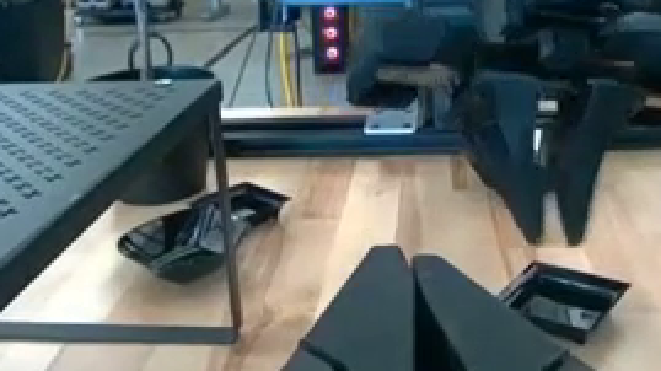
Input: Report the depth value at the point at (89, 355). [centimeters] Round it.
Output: Somewhere near 46 cm.
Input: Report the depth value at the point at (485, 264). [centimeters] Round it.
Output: Somewhere near 54 cm.
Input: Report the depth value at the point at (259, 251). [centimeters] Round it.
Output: Somewhere near 57 cm.
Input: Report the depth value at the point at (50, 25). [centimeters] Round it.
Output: Somewhere near 340 cm.
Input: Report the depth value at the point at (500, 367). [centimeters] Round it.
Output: Somewhere near 7 cm.
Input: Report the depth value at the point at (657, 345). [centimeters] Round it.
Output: Somewhere near 44 cm.
